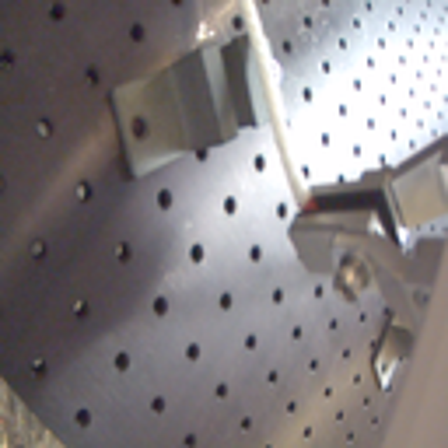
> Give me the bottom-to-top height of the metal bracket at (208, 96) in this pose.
About 2.9 cm.
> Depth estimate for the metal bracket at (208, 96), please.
About 13.7 cm.
